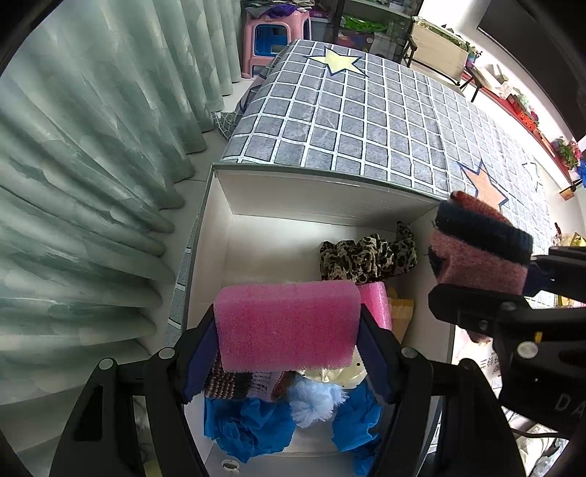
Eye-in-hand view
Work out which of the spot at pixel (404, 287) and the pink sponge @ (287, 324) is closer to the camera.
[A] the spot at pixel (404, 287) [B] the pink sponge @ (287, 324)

[B]

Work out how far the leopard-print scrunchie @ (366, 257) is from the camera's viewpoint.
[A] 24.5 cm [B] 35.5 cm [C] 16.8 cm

[C]

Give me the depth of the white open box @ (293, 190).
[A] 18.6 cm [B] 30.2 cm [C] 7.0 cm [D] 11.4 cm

[A]

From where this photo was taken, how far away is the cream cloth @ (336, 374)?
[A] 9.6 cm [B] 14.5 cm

[B]

